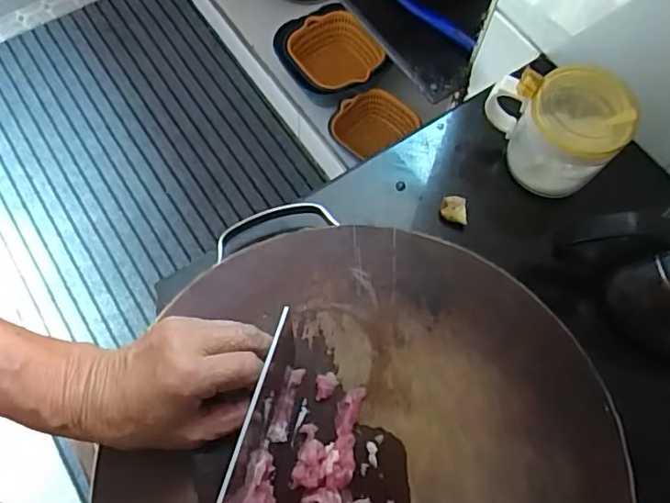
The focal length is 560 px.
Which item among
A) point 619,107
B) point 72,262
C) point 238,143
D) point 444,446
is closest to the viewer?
point 444,446

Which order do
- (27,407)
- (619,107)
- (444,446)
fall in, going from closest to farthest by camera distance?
(27,407) → (444,446) → (619,107)

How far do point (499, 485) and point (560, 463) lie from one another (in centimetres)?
4.5

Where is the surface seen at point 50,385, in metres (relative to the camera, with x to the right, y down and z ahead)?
(-0.171, 0.081, 0.337)

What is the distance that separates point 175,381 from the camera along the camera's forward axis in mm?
326

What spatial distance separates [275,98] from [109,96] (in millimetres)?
459

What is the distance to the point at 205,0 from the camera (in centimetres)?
157.2

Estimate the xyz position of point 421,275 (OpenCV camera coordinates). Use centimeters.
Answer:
(6.8, 1.9, 44.1)

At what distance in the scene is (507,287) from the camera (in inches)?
17.32

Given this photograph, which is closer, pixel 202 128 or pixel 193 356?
pixel 193 356

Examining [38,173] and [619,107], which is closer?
[619,107]

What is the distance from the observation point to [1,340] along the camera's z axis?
13.16 inches

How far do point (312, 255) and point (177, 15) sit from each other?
1.430m

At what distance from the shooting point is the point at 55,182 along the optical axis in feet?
4.510

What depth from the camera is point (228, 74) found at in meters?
1.538

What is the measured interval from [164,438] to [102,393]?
4.7cm

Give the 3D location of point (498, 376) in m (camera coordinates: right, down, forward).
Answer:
(0.121, 0.093, 0.414)

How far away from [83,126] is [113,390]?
1.329 m

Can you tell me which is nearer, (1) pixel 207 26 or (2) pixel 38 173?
(2) pixel 38 173

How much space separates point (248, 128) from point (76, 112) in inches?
18.12

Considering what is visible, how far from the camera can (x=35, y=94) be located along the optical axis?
4.924 ft

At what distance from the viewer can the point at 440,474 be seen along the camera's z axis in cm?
38.5

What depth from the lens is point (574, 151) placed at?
0.456m
